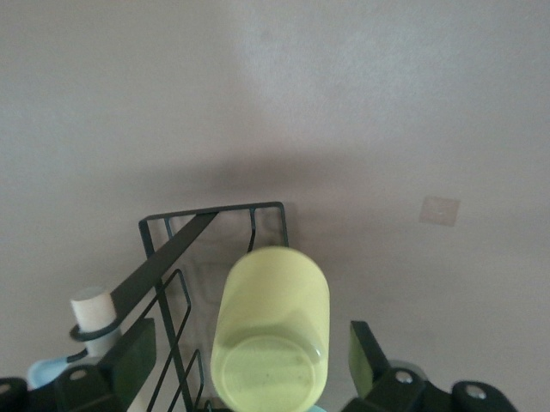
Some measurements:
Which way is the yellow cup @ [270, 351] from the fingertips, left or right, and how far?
right 8 millimeters
